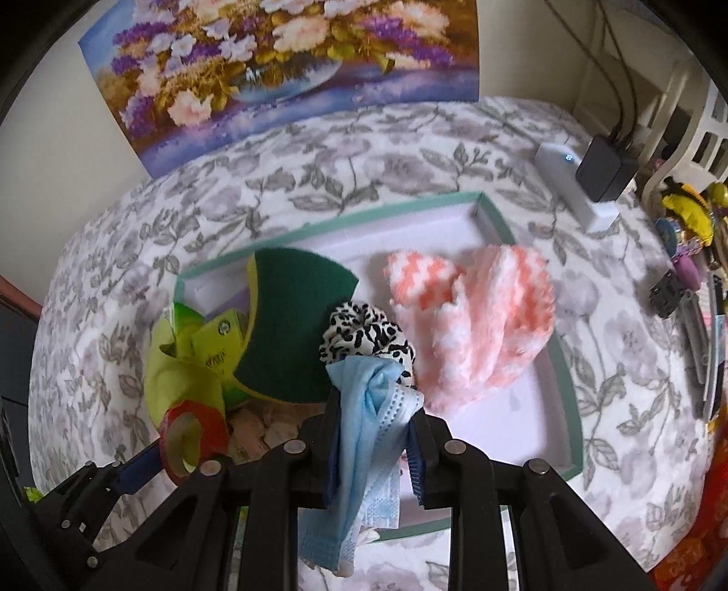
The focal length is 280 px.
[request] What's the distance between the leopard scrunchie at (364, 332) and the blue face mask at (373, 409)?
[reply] 2.1 in
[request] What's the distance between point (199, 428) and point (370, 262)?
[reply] 7.0 in
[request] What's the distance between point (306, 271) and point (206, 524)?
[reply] 6.1 in
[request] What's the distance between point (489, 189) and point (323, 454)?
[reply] 11.0 in
